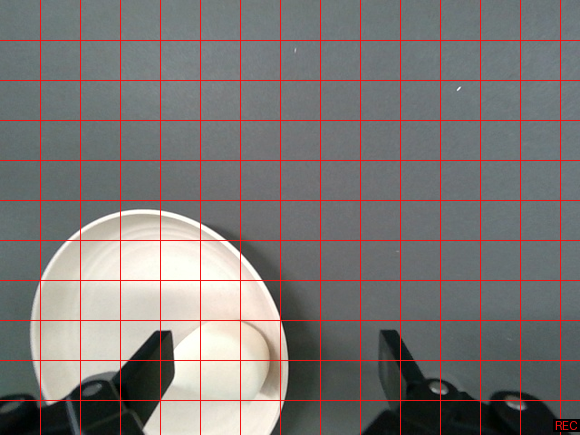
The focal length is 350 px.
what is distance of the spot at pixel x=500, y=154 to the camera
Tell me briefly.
About 8.6 in from the camera.
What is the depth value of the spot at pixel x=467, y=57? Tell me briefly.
8.6 in, roughly.
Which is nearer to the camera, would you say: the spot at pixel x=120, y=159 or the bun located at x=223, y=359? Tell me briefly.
The bun located at x=223, y=359 is nearer the lens.
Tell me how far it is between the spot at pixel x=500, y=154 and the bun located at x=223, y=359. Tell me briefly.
Best guess: 8.7 in.
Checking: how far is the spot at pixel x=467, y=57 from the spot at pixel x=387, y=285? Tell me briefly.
Straight line: 6.1 in.
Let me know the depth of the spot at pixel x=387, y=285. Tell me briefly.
About 9.3 in.
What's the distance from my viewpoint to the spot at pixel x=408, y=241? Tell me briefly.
It's about 9.1 in away.
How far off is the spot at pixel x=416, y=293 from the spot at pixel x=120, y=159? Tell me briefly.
Somewhere around 9.3 in.
